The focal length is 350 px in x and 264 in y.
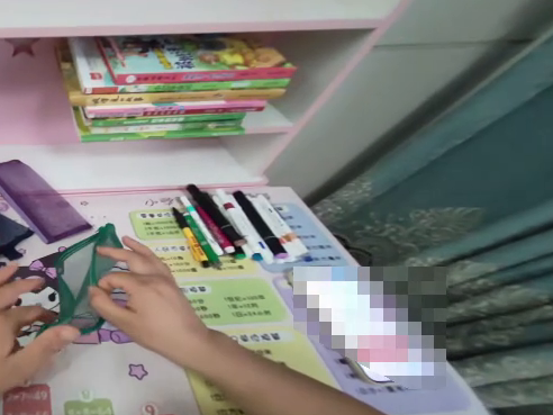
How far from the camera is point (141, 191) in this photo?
55.0 centimetres

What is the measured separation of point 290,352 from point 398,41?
3.006ft

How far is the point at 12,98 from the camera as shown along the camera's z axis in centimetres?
44.1

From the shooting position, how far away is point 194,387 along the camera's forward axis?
0.372m

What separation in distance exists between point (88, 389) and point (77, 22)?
1.767ft

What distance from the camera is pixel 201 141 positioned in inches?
26.88

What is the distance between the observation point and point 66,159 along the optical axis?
0.527 m

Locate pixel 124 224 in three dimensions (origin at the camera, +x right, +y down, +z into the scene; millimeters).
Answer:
(-181, 30, 490)

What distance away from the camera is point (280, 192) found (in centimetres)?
66.7

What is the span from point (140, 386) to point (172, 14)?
55.3 cm

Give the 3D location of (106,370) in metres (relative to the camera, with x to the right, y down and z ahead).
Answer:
(-0.144, 0.225, 0.336)

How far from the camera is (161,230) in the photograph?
0.509 metres

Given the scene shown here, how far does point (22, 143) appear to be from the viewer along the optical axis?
50.3 cm

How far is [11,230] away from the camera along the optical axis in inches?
15.20

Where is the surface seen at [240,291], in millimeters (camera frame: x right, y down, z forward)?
(-33, 137, 492)
